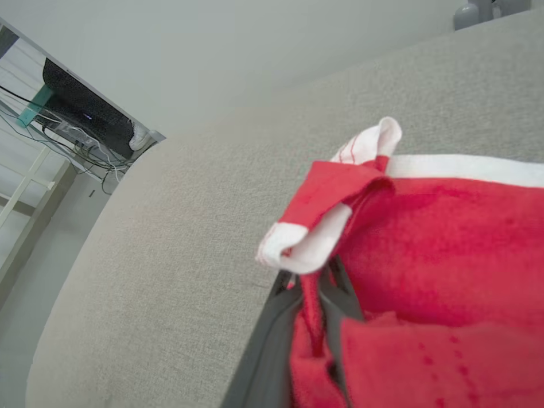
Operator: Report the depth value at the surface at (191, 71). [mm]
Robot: 699 millimeters.
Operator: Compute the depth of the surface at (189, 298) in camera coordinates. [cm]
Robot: 25.9 centimeters.
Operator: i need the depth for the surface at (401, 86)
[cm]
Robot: 25.0 centimeters.
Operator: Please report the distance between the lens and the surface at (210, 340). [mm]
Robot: 219 millimeters.
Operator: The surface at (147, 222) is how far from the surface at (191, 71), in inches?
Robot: 18.2 inches.
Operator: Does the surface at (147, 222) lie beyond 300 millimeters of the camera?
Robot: Yep.
